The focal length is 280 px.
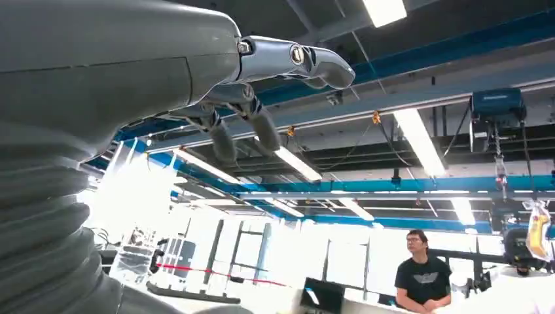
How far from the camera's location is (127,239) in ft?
1.691

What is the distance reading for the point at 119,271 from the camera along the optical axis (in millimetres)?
488
